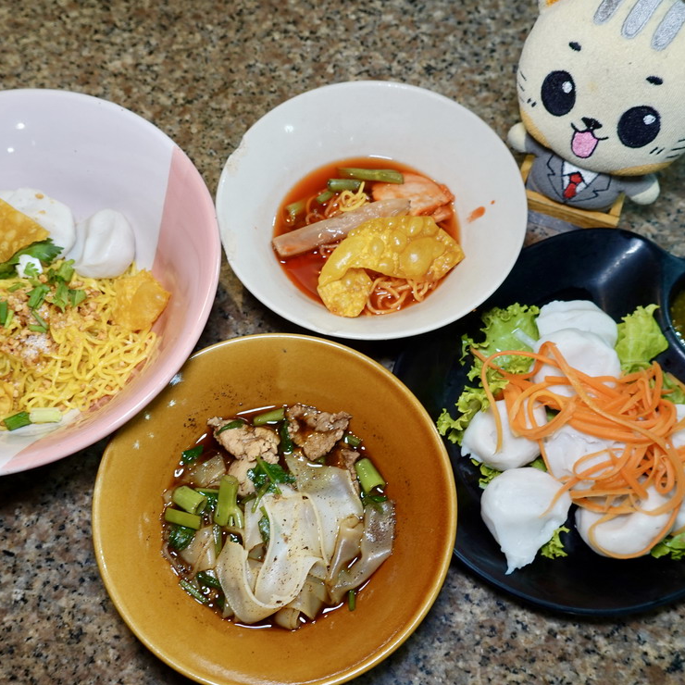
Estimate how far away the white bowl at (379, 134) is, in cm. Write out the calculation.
Endpoints: (214, 205), (527, 205)
Actual span ≈ 18.5 cm
Span in the image = 527 - 214 = 313 px
Focal length ≈ 740 px
Distance = focal length × actual span / span in the image = 740 × 18.5 / 313 = 43.7 cm
